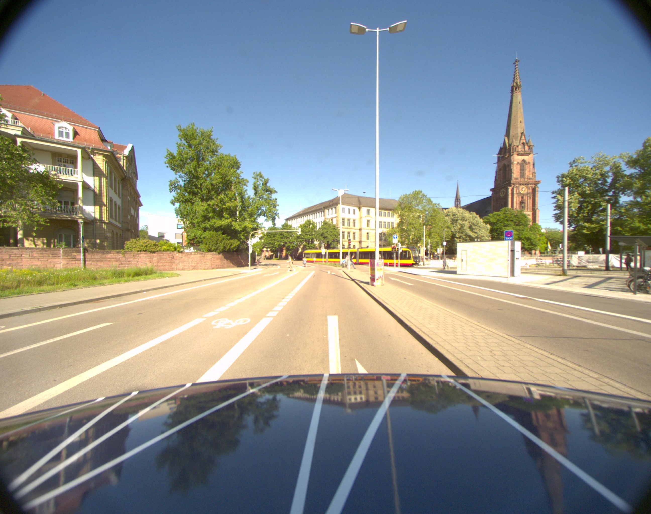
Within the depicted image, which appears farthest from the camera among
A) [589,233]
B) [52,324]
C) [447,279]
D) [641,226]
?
[589,233]

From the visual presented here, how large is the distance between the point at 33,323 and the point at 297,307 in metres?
7.50

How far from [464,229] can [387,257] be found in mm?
37313

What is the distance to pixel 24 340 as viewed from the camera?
5.11m

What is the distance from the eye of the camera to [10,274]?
11.7 m

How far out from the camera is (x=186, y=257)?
2693 cm

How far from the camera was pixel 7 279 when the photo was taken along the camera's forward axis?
1040cm

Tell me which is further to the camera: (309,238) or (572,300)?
(309,238)

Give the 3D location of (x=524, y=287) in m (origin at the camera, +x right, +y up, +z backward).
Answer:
(10.62, -1.52, -12.26)

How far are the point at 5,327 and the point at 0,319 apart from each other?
2.46 feet

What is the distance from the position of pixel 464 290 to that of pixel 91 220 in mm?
41047

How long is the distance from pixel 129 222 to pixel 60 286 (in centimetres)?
3913

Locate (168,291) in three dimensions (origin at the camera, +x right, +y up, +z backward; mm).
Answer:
(-8864, -1759, -12837)

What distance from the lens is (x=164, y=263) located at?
24.9 m

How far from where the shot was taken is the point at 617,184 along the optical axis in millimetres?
36167

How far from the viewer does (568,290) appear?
37.2 feet

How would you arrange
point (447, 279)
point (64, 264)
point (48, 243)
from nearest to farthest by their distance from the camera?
1. point (447, 279)
2. point (64, 264)
3. point (48, 243)

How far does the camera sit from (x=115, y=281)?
45.3 ft

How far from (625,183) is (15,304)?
214 ft

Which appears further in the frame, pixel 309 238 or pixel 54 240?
pixel 309 238

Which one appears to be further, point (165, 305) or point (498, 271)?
point (498, 271)

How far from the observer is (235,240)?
3212 centimetres

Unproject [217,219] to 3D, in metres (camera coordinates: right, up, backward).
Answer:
(-17.71, 6.53, -36.94)
